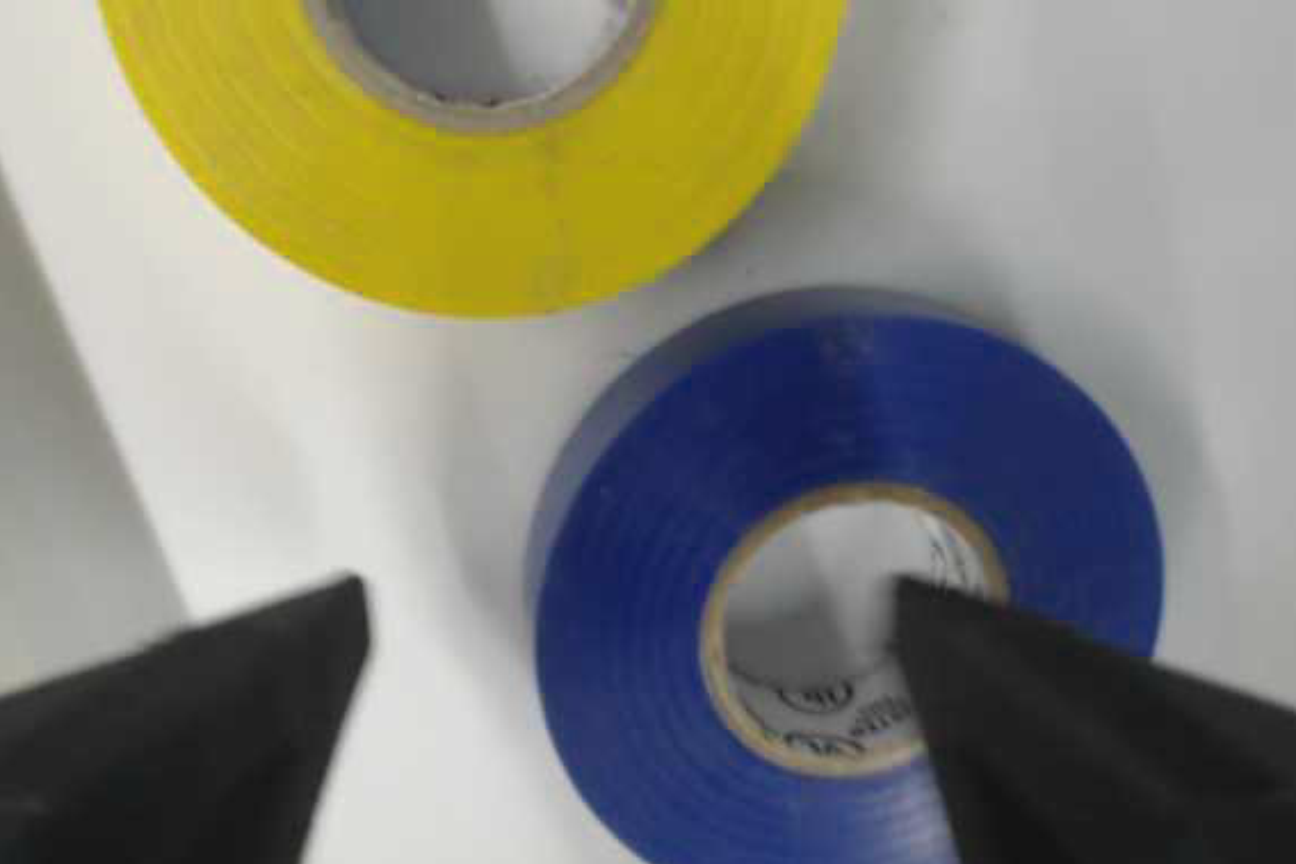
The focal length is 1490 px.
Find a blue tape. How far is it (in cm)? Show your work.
Pixel: (655, 687)
Opposite edges: (614, 830), (1023, 349)
Span in pixels = √((1023 - 614)² + (830 - 349)²) = 631 px
Physical span ≈ 7.6 cm
Depth = focal length · physical span / span in pixels = 1490 · 7.6 / 631 = 17.9 cm
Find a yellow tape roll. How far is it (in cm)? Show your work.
Pixel: (475, 217)
Opposite edges: (176, 159), (783, 159)
Span in pixels = 783 - 176 = 607 px
Physical span ≈ 6.5 cm
Depth = focal length · physical span / span in pixels = 1490 · 6.5 / 607 = 16.0 cm
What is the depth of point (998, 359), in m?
0.172
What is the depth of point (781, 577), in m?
0.192
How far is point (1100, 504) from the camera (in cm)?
17.9
